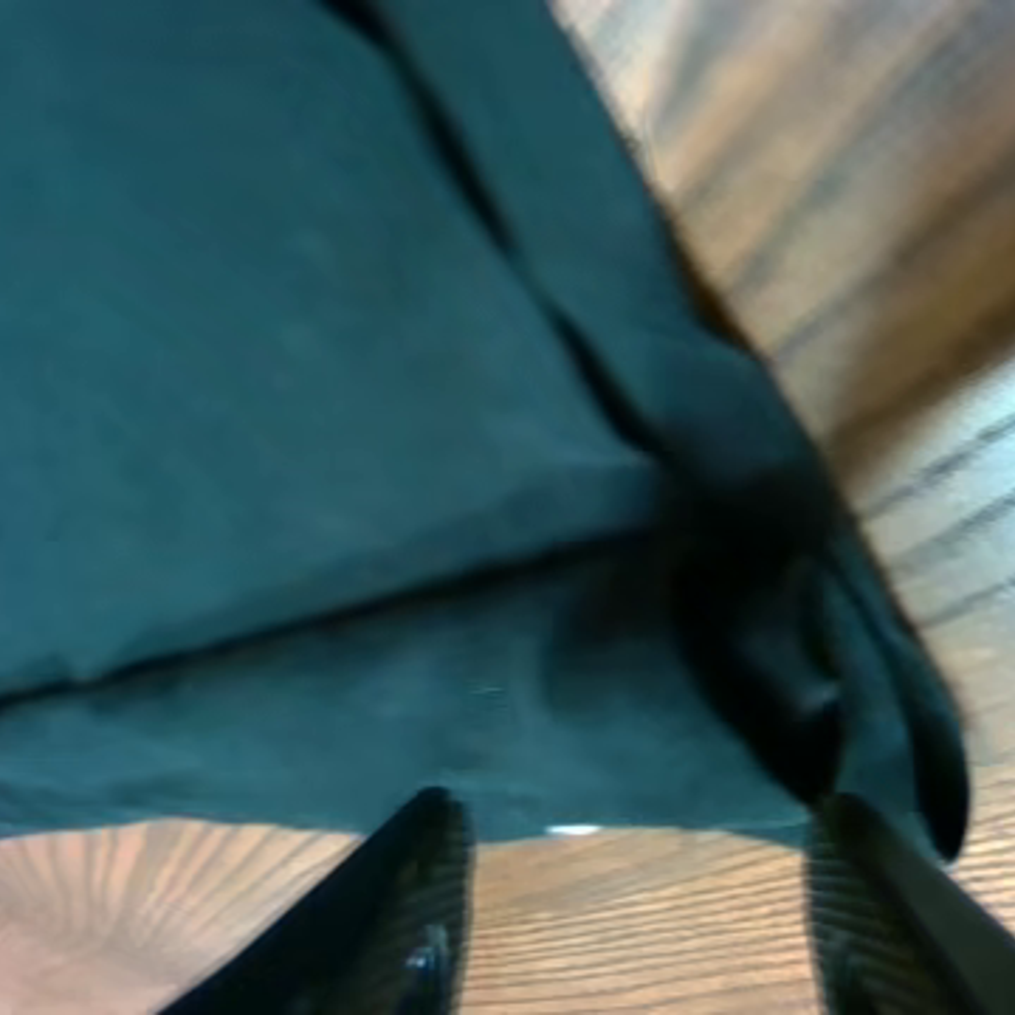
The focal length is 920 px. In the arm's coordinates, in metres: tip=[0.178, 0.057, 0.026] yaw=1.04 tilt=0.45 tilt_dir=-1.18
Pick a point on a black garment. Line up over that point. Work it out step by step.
Black garment: at (288, 503)
Where the gripper would land: (718, 569)
Error right in the picture ≈ -0.070 m
Error up in the picture ≈ -0.012 m (measured in the arm's xy plane; from this camera angle, the point appears above the landing spot)
Picture right, in the arm's axes = (cos(yaw), sin(yaw)) = (cos(1.04), sin(1.04)) = (0.506, 0.862)
Picture up, in the arm's axes = (-sin(yaw), cos(yaw)) = (-0.862, 0.506)
Move = error right · picture right + error up · picture up = -0.070 · (0.506, 0.862) + (-0.012) · (-0.862, 0.506) = (-0.025, -0.066) m
Target = tip + move = (0.178, 0.057) + (-0.025, -0.066) = (0.153, -0.009) m
Length of the move = √((-0.025)² + (-0.066)²) = 0.071 m
Lined up already (within 0.02 m)? 0.071 ≥ 0.02, so no
